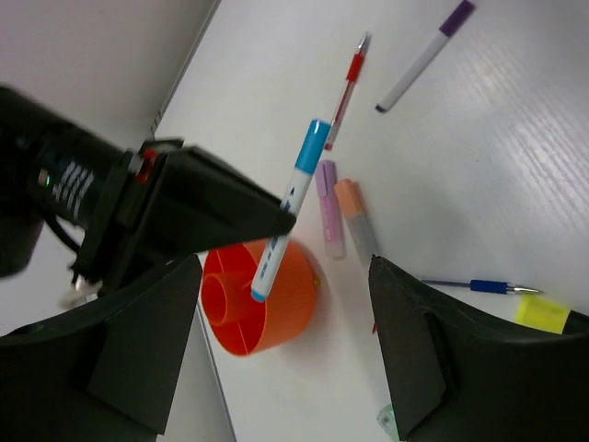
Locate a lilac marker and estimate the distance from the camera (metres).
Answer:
[329,207], 0.436 metres

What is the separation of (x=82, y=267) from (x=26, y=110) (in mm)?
103

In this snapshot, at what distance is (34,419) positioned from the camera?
0.203 feet

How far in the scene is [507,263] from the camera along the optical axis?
30.3cm

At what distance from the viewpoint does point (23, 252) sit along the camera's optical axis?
0.248 metres

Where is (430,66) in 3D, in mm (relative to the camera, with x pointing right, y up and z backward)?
(128, 150, -347)

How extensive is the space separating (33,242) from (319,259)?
0.304 metres

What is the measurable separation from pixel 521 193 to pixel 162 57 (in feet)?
2.566

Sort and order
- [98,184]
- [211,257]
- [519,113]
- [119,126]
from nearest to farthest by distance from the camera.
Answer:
[98,184]
[519,113]
[211,257]
[119,126]

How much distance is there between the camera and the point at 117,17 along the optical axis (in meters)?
0.687

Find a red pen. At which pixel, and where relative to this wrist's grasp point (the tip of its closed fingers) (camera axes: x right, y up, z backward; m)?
(346, 87), offset (0.063, 0.174, -0.269)

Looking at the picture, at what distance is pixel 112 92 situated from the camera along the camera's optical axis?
0.836 m

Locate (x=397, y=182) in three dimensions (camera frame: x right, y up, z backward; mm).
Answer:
(104, 40, -379)

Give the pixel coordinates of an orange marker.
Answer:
(356, 216)

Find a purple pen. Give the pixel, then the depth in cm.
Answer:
(422,56), 35.2 cm

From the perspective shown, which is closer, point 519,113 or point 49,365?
point 49,365

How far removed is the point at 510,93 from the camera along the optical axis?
0.297 metres

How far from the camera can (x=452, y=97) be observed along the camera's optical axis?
0.333 meters

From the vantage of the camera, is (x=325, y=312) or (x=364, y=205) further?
(x=325, y=312)

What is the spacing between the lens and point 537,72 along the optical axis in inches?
11.10

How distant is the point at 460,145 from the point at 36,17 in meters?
0.749
